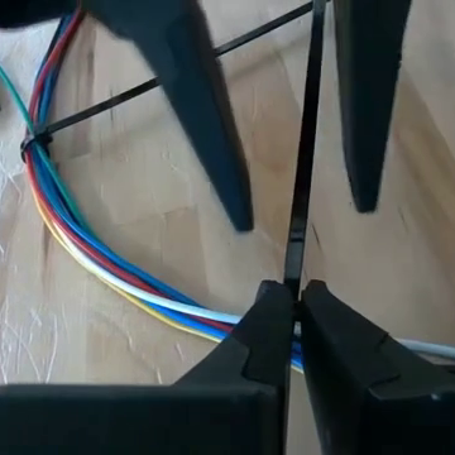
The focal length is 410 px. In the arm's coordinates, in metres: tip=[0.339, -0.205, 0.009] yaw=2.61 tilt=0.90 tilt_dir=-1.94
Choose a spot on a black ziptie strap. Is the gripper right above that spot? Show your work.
Black ziptie strap: pixel (295, 258)
Where the gripper would land: (299, 325)
Gap right in the image ≈ 0.001 m
Gap up in the image ≈ 0.020 m
Image right, in the arm's axes = (cos(yaw), sin(yaw)) = (cos(2.61), sin(2.61)) = (-0.862, 0.507)
Image up, in the arm's axes = (-sin(yaw), cos(yaw)) = (-0.507, -0.862)
Move = gap right × image right + gap up × image up = 0.001 × (-0.862, 0.507) + 0.020 × (-0.507, -0.862) = (-0.011, -0.017) m
Goal = tip + move = (0.339, -0.205) + (-0.011, -0.017) = (0.328, -0.222) m
Distance to move = √((-0.011)² + (-0.017)²) = 0.02025 m
Lined up (within 0.02 m)? 0.02025 ≥ 0.02, so no
